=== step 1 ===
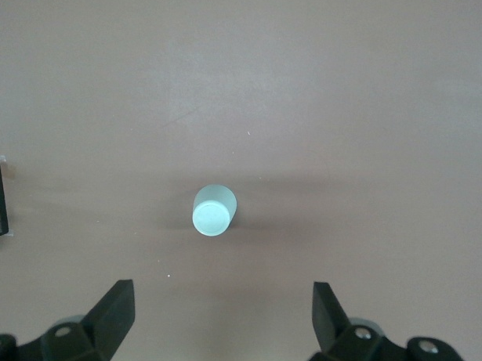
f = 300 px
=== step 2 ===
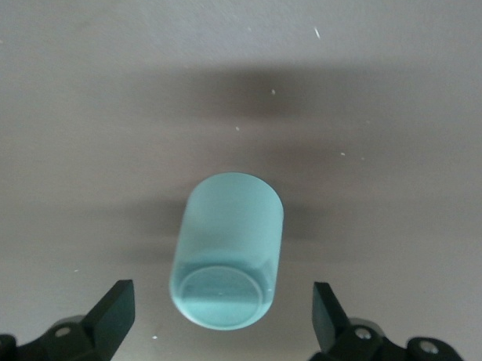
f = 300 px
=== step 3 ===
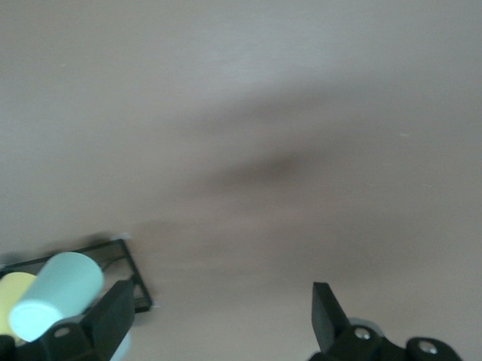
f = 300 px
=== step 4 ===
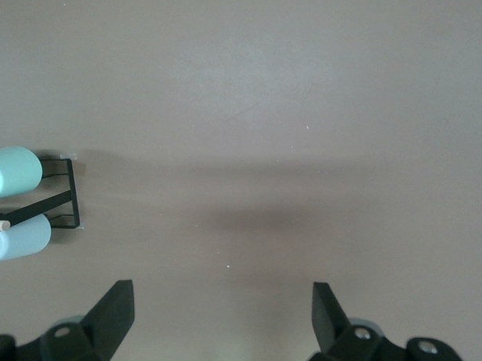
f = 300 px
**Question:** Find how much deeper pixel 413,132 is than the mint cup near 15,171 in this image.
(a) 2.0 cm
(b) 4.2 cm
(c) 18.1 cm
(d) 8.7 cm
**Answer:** d

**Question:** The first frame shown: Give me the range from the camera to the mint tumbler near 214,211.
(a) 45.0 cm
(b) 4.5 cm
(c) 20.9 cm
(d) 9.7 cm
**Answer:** a

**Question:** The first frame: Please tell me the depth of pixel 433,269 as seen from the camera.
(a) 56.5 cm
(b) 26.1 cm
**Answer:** a

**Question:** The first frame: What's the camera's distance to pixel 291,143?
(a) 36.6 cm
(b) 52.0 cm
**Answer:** b

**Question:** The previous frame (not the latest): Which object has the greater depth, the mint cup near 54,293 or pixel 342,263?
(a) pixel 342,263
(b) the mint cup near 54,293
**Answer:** a

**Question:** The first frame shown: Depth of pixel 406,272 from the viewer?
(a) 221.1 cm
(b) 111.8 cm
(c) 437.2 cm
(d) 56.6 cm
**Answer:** d

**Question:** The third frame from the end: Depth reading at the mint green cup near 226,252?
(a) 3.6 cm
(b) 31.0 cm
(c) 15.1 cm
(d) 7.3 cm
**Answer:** c

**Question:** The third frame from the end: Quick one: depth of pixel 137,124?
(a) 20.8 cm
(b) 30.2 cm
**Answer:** a

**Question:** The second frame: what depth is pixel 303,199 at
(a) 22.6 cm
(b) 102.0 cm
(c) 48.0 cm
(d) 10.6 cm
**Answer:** a

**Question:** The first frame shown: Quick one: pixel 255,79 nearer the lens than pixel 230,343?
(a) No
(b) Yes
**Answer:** b

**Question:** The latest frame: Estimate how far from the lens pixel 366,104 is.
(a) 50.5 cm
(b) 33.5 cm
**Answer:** a

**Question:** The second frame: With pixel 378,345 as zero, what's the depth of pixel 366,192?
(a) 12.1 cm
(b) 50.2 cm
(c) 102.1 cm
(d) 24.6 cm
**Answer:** a

